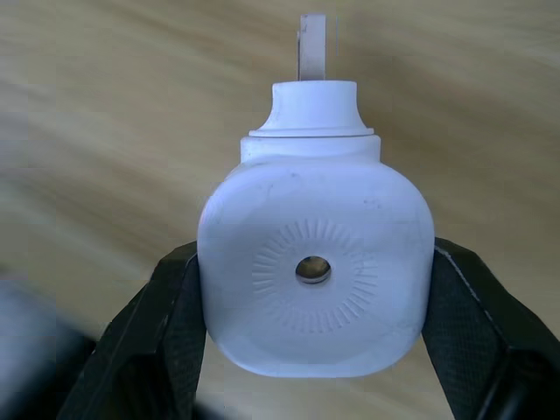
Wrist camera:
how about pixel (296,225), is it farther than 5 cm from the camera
yes
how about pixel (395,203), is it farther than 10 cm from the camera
no
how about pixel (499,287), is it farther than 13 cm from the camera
no
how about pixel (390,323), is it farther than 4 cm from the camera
yes
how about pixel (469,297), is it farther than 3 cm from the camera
yes
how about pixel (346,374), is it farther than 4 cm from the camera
yes
